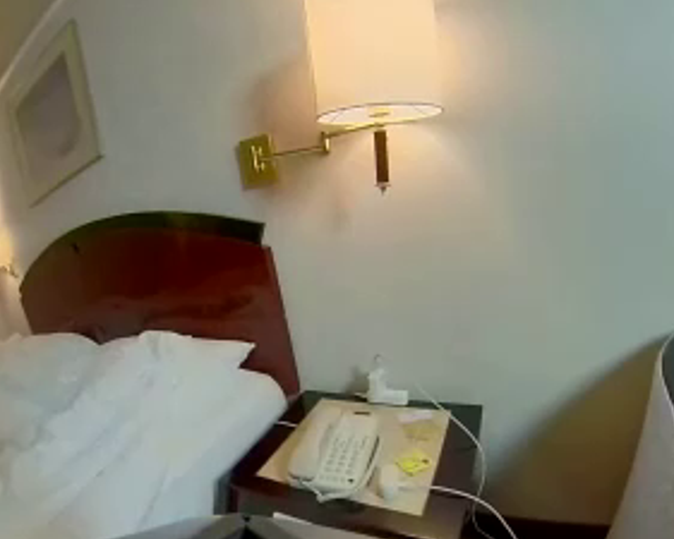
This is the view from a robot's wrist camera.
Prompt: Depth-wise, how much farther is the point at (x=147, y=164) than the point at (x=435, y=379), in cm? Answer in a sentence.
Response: Along the viewing axis, the point at (x=147, y=164) lies beyond the point at (x=435, y=379) by 18.8 cm.

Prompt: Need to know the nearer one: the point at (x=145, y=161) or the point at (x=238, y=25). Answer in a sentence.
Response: When the point at (x=145, y=161) and the point at (x=238, y=25) are compared by distance to the camera, the closer is the point at (x=238, y=25).

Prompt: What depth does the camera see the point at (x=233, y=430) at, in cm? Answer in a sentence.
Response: The picture puts the point at (x=233, y=430) at a depth of 81.2 cm.

